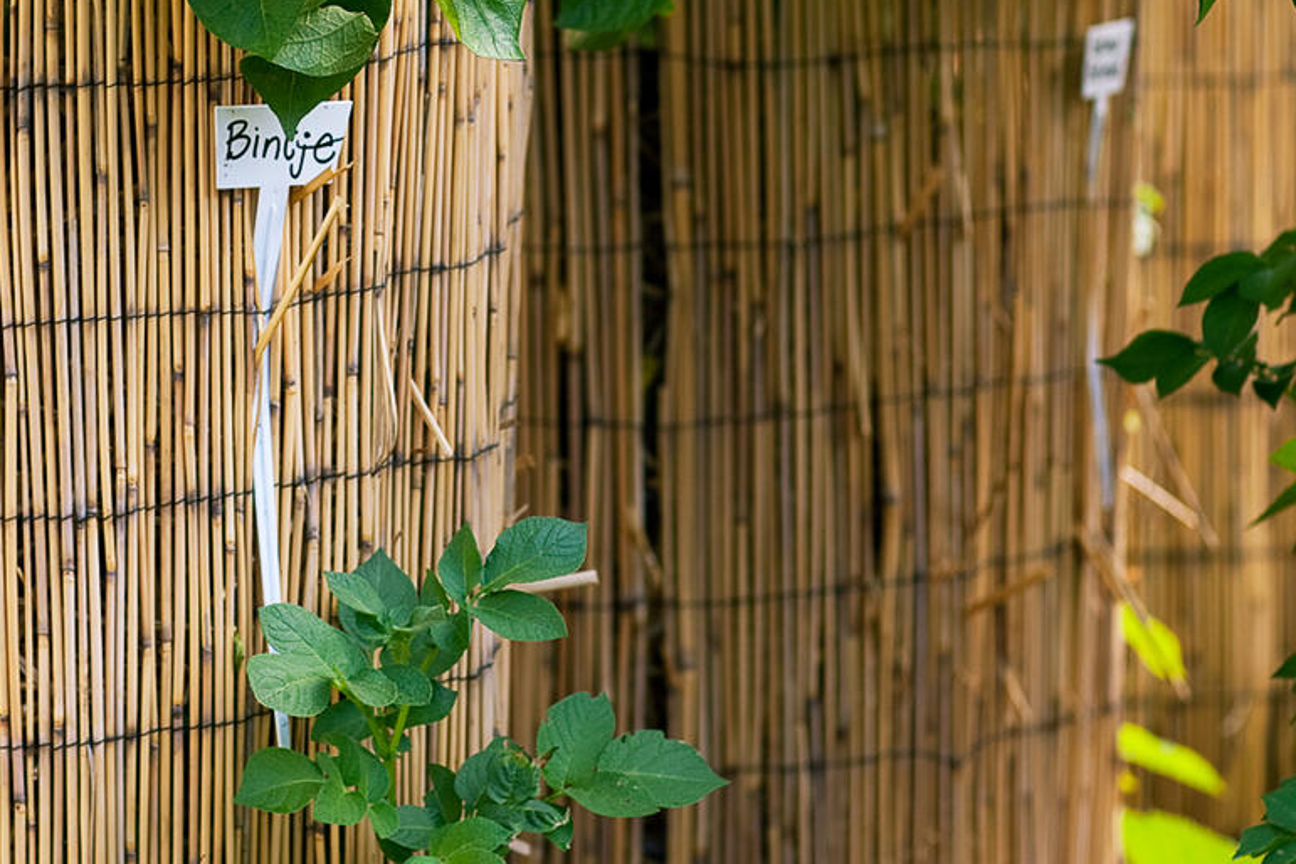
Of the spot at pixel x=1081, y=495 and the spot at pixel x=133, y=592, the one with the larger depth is the spot at pixel x=1081, y=495.
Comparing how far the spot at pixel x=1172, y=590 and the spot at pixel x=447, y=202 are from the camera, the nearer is the spot at pixel x=447, y=202.
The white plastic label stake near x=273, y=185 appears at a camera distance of 4 feet.
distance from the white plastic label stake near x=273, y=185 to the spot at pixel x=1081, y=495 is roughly 2 feet
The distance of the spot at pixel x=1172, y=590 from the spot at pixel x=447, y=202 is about 3 feet.
